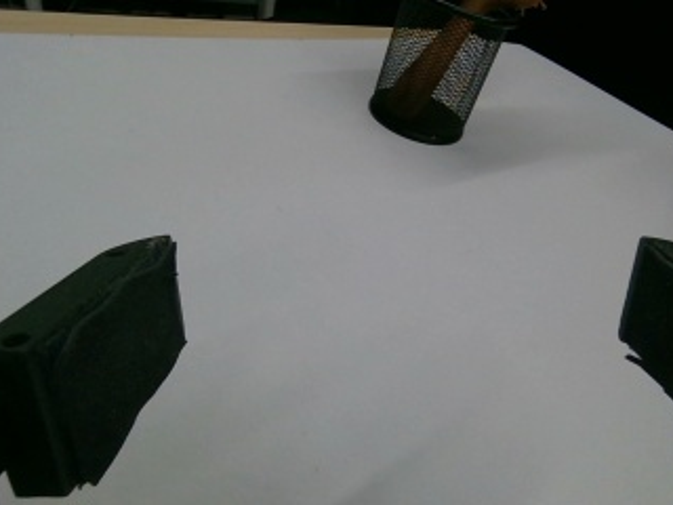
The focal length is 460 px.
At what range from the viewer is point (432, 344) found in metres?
0.21

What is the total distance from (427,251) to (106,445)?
0.21 m

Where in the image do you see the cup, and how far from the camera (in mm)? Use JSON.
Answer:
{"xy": [434, 70], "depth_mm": 320}

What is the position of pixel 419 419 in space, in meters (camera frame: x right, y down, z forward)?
(0.033, 0.067, 0.179)

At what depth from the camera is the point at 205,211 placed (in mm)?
241

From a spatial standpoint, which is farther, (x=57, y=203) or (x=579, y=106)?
(x=579, y=106)

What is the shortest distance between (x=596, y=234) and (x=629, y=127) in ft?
0.94

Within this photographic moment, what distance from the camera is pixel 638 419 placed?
0.661 feet

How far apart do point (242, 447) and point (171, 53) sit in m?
0.32

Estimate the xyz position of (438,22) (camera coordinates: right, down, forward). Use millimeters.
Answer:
(69, -155, 301)

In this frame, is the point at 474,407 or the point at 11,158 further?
the point at 11,158

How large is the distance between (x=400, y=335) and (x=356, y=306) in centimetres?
2.5

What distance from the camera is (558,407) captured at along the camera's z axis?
7.79 inches

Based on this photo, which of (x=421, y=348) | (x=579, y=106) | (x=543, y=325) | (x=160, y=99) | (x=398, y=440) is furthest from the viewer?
(x=579, y=106)

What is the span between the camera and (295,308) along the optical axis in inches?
8.16

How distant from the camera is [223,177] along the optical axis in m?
0.27

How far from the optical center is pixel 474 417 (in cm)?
18.5

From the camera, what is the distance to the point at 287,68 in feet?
1.31
